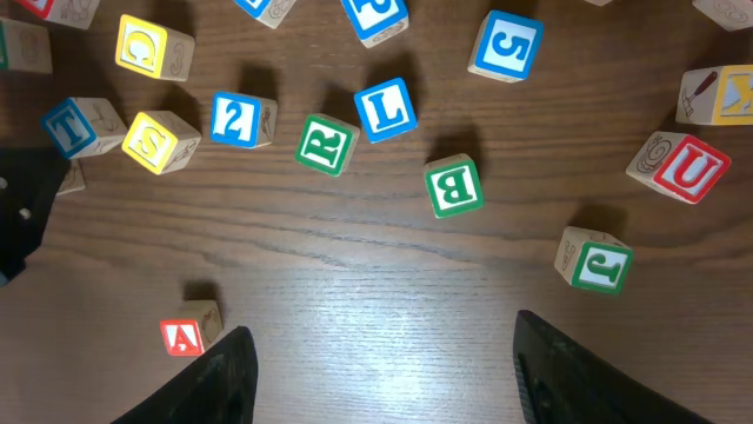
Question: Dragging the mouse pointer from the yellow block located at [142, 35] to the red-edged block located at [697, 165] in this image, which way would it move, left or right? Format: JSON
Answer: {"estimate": "right"}

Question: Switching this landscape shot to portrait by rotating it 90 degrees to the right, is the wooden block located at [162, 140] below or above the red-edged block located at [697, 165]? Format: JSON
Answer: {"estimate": "above"}

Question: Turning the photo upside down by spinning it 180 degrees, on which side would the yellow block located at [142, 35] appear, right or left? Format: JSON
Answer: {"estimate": "right"}

